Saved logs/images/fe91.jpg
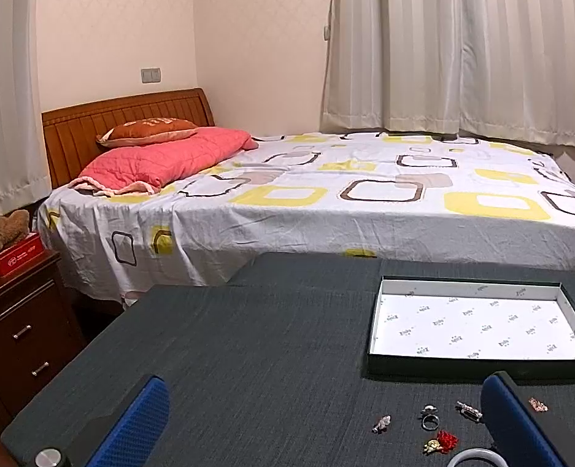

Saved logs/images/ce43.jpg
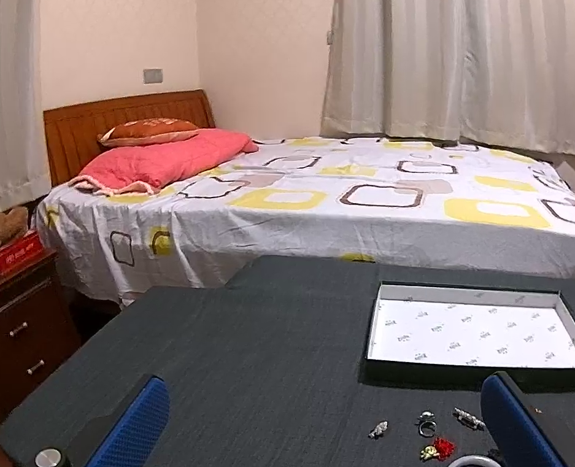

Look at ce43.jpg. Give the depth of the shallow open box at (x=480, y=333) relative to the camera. approx. 50.1 cm
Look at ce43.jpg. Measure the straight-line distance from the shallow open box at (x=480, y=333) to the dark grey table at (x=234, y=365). approx. 36.7 cm
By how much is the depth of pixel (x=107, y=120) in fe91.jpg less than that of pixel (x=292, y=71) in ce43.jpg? 55.7 cm
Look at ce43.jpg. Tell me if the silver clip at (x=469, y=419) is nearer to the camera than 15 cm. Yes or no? no
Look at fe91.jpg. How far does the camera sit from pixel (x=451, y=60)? approx. 176.4 cm
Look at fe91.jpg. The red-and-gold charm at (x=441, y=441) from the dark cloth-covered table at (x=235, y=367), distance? approx. 28.7 cm
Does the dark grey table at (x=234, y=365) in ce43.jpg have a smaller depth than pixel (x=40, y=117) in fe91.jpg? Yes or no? yes
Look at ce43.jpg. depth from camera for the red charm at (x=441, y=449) approx. 32.2 cm
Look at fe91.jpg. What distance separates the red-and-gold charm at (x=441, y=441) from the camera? approx. 32.6 cm
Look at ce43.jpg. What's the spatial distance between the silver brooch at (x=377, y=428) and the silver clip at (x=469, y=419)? approx. 10.7 cm
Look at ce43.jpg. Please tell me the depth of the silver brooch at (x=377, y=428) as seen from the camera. approx. 36.0 cm
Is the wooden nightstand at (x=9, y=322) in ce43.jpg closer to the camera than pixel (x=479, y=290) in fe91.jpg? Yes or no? no
